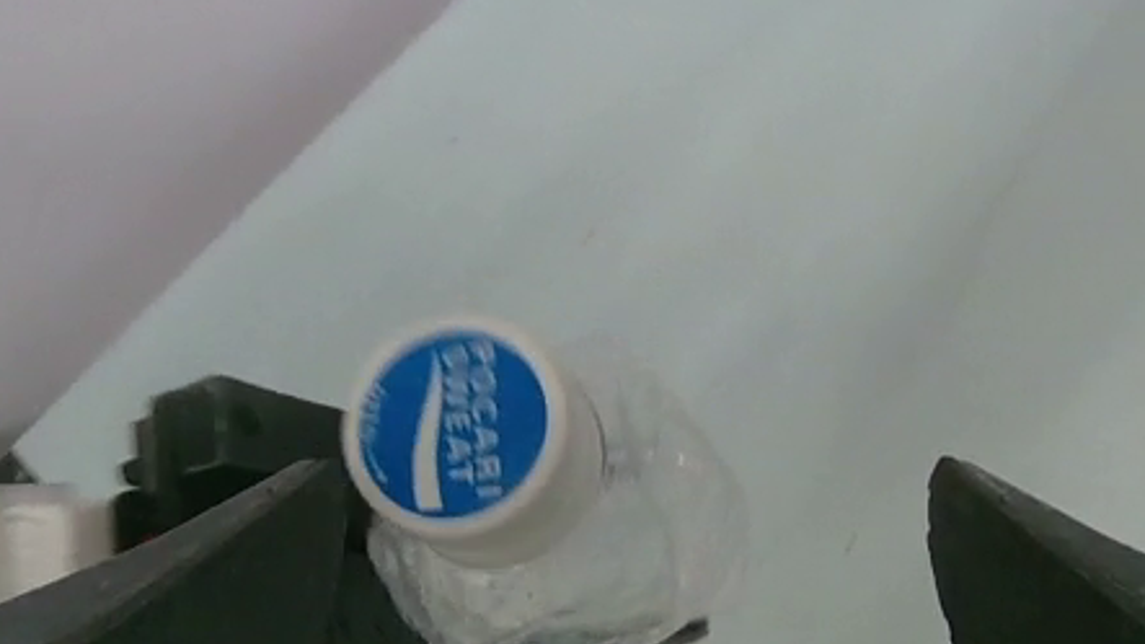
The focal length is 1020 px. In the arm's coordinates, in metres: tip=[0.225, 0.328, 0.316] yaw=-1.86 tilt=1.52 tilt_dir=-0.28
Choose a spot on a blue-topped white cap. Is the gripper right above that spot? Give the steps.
Blue-topped white cap: at (461, 428)
Where the gripper would land: (631, 482)
Error right in the picture ≈ -0.015 m
Error up in the picture ≈ -0.002 m
Picture right, in the arm's axes = (cos(yaw), sin(yaw)) = (cos(-1.86), sin(-1.86)) = (-0.285, -0.958)
Picture up, in the arm's axes = (-sin(yaw), cos(yaw)) = (0.958, -0.285)
Move = error right × picture right + error up × picture up = -0.015 × (-0.285, -0.958) + (-0.002) × (0.958, -0.285) = (0.002, 0.015) m
Goal = tip + move = (0.225, 0.328) + (0.002, 0.015) = (0.227, 0.343) m
Distance to move = √(0.002² + 0.015²) = 0.015 m
Lined up (within 0.02 m)? 0.015 < 0.02, so yes
